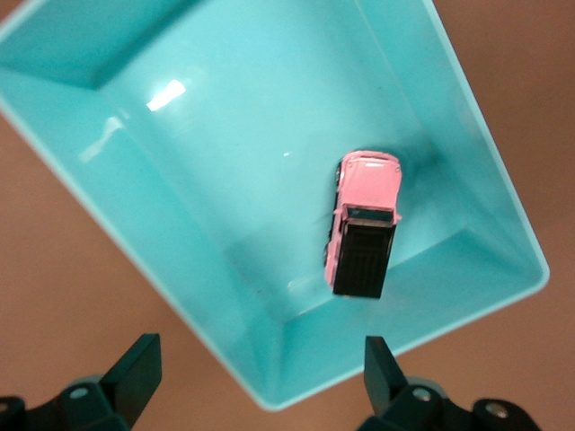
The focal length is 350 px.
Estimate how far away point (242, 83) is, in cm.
29.2
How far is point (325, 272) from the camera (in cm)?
32.3
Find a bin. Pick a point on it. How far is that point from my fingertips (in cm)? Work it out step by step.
Where the fingertips would meet: pixel (266, 343), depth ≈ 16.4 cm
Bin: pixel (135, 207), depth ≈ 26.0 cm
Forward = object depth - fingertip depth = 26.0 - 16.4 = 9.6 cm
Right of the fingertips ≈ -10.5 cm
Down from the fingertips ≈ -6.7 cm
Straight-line distance = √(forward² + right² + down²) = √(9.6² + (-10.5)² + (-6.7)²) = 15.7 cm
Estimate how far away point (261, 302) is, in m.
0.36
